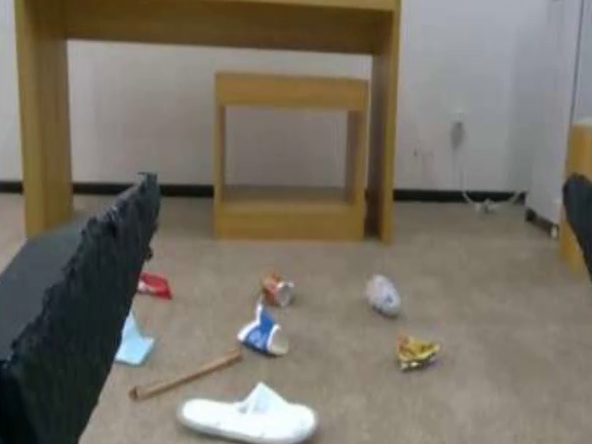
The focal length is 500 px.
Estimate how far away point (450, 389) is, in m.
1.052
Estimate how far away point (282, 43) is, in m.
2.077
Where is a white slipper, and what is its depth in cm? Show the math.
Position in the image: (263, 420)
Edge pixels: (193, 399), (315, 427)
Size in pixels = √((315 − 193)² + (427 − 399)²) = 125 px
True size ≈ 24.1 cm
Distance = focal length × true size ÷ size in pixels = 500 × 24.1 ÷ 125 = 96.4 cm
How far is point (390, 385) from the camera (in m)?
1.056
